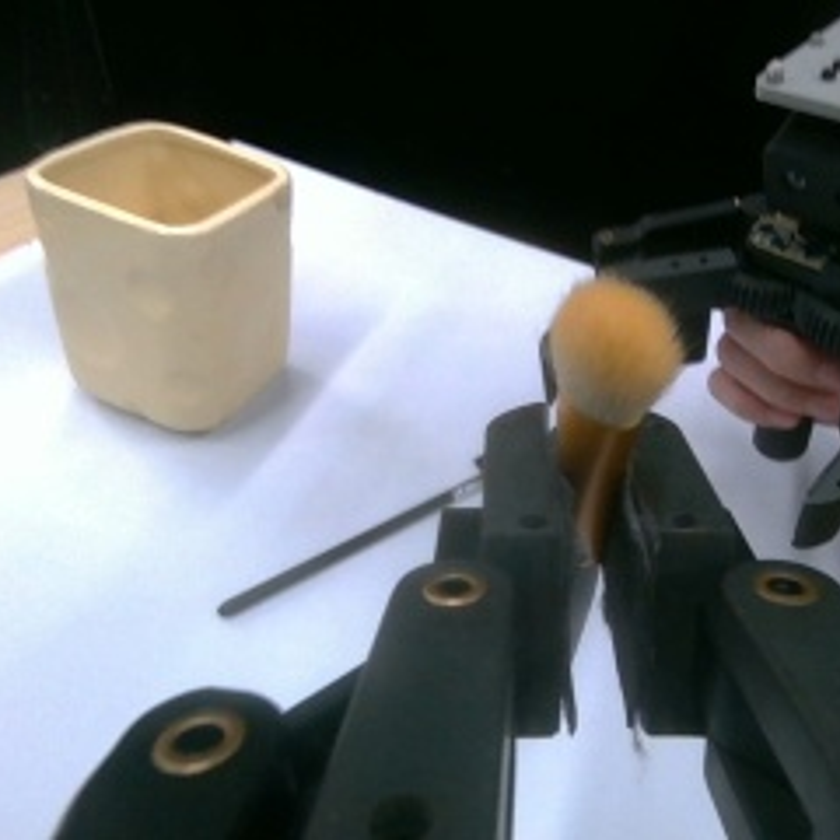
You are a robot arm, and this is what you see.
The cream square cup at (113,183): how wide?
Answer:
9.7 centimetres
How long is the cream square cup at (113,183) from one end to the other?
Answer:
13.9 centimetres
